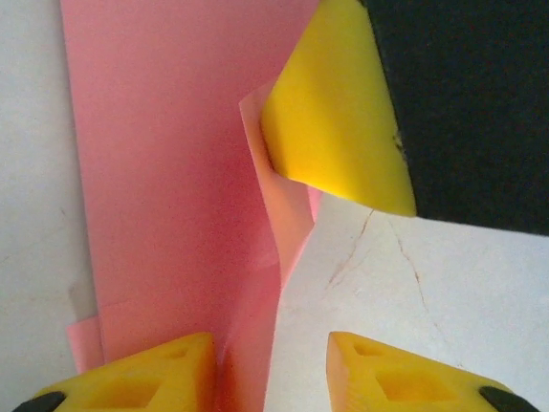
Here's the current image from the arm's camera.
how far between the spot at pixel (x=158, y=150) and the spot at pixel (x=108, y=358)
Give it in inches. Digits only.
2.0
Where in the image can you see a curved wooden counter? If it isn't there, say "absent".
absent
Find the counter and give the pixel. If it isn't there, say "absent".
(x=436, y=289)
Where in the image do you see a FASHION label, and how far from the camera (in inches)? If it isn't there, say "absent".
absent
